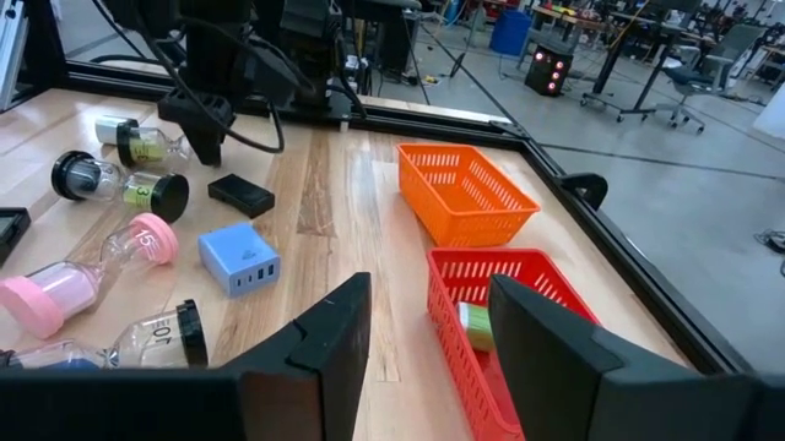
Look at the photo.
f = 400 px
the orange basket @ column 467, row 181 how wide
Measure in millimeters. Number only. -> 169
Any idea how wide the blue block @ column 241, row 261 is (millimeters)? Number only. -> 50
Where along the depth axis is the orange basket @ column 467, row 181, counting from the camera (millimeters)? Number only. -> 527
I'd like to know which is nearer the camera: the pink timer @ column 44, row 298 or the red basket @ column 464, row 267. -> pink timer
